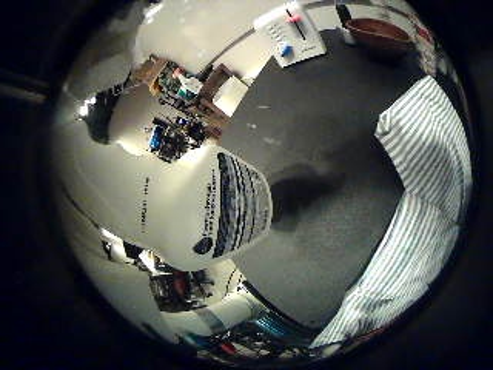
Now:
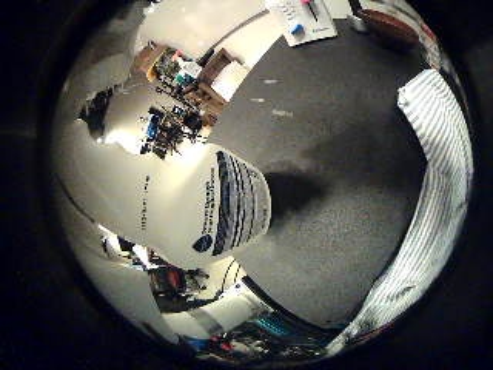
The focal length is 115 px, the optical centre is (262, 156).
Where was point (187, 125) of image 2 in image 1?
[191, 136]
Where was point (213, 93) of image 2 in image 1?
[214, 107]
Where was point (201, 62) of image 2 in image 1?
[201, 78]
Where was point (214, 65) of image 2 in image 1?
[214, 80]
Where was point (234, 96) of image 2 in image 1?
[232, 119]
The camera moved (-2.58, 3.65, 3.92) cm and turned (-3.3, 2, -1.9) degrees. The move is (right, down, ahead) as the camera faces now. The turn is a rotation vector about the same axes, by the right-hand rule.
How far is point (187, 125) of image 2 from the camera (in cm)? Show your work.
Same point in image 1: (191, 136)
Lens distortion: too large to triangulate
Depth ≈ 244.9 cm
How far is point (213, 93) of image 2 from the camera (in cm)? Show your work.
Same point in image 1: (214, 107)
Lens distortion: too large to triangulate
Depth ≈ 85.1 cm
